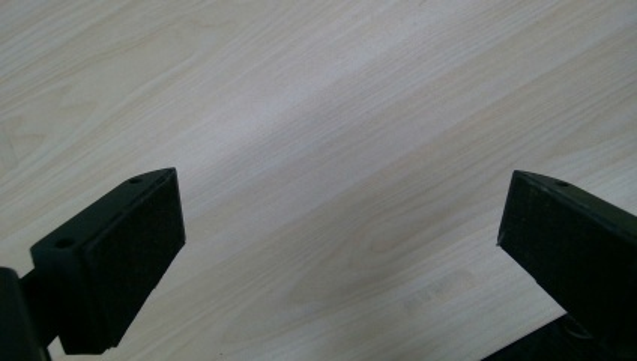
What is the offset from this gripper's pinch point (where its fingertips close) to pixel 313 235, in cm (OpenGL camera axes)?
(-1.3, -2.6, -5.4)

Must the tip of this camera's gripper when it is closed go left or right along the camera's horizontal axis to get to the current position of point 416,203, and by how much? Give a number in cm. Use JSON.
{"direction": "right", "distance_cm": 3.9}

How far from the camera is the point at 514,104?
0.531 feet

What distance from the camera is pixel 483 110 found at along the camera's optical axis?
0.163m

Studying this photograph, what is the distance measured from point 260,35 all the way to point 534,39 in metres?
0.144

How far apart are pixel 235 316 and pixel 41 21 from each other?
21.5 centimetres

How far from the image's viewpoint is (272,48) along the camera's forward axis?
0.181 m

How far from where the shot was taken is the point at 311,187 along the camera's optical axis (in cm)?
16.9

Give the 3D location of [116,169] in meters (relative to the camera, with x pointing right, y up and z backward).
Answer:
(-0.114, 0.007, -0.182)

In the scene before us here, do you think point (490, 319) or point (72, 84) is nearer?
point (490, 319)

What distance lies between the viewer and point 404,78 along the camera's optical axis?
6.70 inches

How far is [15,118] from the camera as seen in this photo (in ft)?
0.642

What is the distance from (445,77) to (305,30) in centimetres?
7.9

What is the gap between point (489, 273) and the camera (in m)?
0.150

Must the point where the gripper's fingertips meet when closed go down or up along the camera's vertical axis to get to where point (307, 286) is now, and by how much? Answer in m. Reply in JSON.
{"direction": "down", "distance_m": 0.051}

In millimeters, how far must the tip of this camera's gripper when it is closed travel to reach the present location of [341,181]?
55

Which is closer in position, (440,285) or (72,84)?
(440,285)

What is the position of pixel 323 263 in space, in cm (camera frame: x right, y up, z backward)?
(0.3, -4.2, -16.3)

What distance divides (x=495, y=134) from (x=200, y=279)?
6.57 inches

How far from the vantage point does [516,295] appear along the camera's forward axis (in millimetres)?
148

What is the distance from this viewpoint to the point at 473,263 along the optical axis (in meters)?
0.152

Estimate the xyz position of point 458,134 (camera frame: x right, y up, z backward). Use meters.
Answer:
(0.070, 0.023, -0.163)

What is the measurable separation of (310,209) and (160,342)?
0.342ft

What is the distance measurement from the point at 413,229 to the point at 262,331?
9.1 cm
